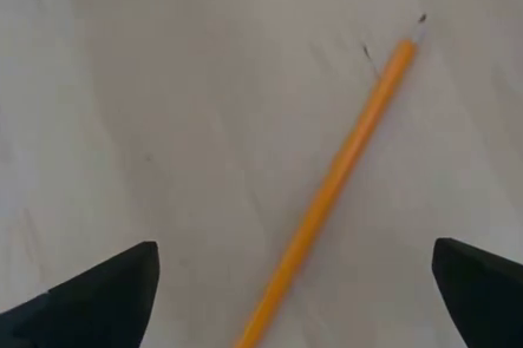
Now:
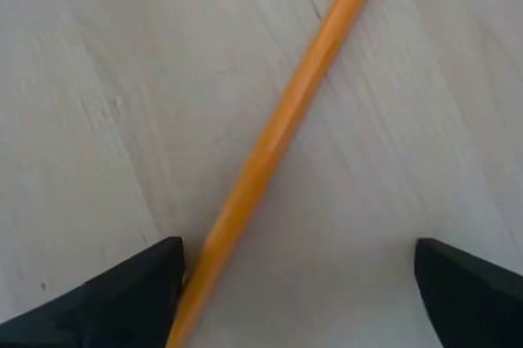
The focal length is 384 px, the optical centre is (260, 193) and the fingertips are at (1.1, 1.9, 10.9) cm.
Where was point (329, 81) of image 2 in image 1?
[384, 122]
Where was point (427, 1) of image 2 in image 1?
[457, 65]
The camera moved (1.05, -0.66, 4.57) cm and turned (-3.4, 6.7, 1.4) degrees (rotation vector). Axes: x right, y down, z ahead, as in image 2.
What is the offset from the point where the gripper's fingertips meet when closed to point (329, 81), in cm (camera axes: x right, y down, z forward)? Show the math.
Match in image 1: (384, 122)
Lens distortion: small
With the camera's turn undone = (384, 122) rotated by (3.4, -6.7, -1.4) degrees = (335, 98)
Parallax in y = 98 - 81 = 17 px
Pixels from centre = 98 - 193 = -95 px
Depth = (focal length * move down - pixels from centre * move ahead) / parallax = (384 * (-0.66) - (-95) * 4.57) / 17 = (-253.44 - (-434.15)) / 17 = 180.71 / 17 = 10.6 cm
Right of the camera = (x - centre x) * depth / focal length = (329 - 260) * 10.6 / 384 = 1.9 cm
Down from the camera = (y - centre y) * depth / focal length = (81 - 193) * 10.6 / 384 = -3.1 cm
From the fingertips = (right, down, depth) - fingertips = (1.9, -3.1, 10.6) - (1.1, 1.9, 10.9) = (0.8, -5.0, -0.3) cm
Would the fingertips close on that exact spot? no
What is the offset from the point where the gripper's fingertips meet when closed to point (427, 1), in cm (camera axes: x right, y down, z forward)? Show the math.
Match in image 1: (457, 65)
Lens distortion: small
With the camera's turn undone = (457, 65) rotated by (3.4, -6.7, -1.4) degrees = (403, 42)
Parallax in y = 42 - 1 = 41 px
Pixels from centre = 42 - 193 = -151 px
Depth = (focal length * move down - pixels from centre * move ahead) / parallax = (384 * (-0.66) - (-151) * 4.57) / 41 = (-253.44 - (-690.07)) / 41 = 436.63 / 41 = 10.6 cm
Right of the camera = (x - centre x) * depth / focal length = (427 - 260) * 10.6 / 384 = 4.6 cm
Down from the camera = (y - centre y) * depth / focal length = (1 - 193) * 10.6 / 384 = -5.3 cm
From the fingertips = (right, down, depth) - fingertips = (4.6, -5.3, 10.6) - (1.1, 1.9, 10.9) = (3.5, -7.2, -0.3) cm
Would the fingertips close on that exact spot? no
